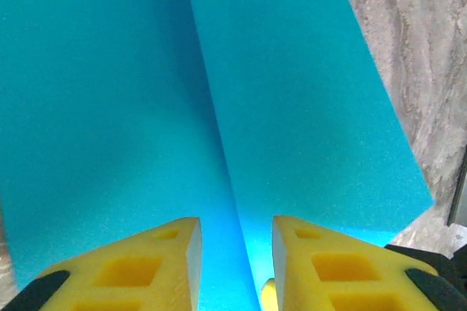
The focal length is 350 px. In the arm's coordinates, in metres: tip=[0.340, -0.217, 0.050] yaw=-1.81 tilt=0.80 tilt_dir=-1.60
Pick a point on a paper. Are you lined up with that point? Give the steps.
Paper: at (120, 69)
Where the gripper would land if lowered straight down: (186, 204)
Error right in the picture ≈ -0.013 m
Error up in the picture ≈ 0.043 m
Picture right, in the arm's axes = (cos(yaw), sin(yaw)) = (cos(-1.81), sin(-1.81)) = (-0.237, -0.972)
Picture up, in the arm's axes = (-sin(yaw), cos(yaw)) = (0.972, -0.237)
Move = error right · picture right + error up · picture up = -0.013 · (-0.237, -0.972) + 0.043 · (0.972, -0.237) = (0.045, 0.002) m
Target = tip + move = (0.340, -0.217) + (0.045, 0.002) = (0.385, -0.215) m
Length of the move = √(0.045² + 0.002²) = 0.045 m
Lined up (within 0.02 m)? 0.045 ≥ 0.02, so no
